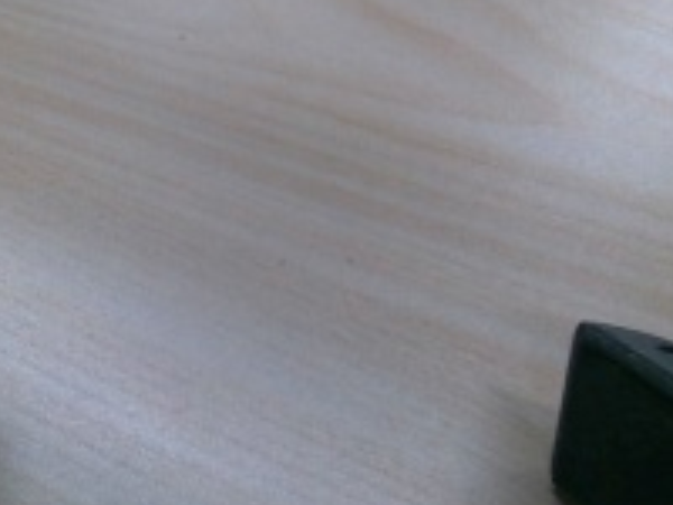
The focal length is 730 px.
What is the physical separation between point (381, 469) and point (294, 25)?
0.089 metres

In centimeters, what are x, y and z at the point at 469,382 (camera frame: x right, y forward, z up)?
(1.9, 11.3, -1.9)

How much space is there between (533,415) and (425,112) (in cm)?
5.8

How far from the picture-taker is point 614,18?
0.533 feet

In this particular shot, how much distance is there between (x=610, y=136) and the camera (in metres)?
0.145

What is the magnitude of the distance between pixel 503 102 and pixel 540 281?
0.038 meters

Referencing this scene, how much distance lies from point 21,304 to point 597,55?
11.7cm

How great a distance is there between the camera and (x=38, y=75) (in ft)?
0.430

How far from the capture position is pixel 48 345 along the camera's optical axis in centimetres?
10.3

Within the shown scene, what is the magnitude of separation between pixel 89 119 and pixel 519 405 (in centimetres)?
8.6

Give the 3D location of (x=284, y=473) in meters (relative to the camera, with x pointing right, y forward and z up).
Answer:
(-0.007, 0.100, -0.030)

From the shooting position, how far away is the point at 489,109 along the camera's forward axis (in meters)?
0.144

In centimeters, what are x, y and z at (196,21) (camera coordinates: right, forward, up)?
(-2.8, 14.5, 4.5)

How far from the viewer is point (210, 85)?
0.447 feet

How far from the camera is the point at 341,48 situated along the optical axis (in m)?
0.147

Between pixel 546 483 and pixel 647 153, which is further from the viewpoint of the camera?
pixel 647 153

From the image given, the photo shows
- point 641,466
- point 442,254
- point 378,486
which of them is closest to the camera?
point 641,466

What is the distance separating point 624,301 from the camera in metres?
0.125

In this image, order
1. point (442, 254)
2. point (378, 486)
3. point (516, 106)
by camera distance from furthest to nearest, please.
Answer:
point (516, 106), point (442, 254), point (378, 486)

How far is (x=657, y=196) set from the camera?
13.8 centimetres

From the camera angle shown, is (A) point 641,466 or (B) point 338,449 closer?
(A) point 641,466

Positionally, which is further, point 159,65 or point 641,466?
point 159,65
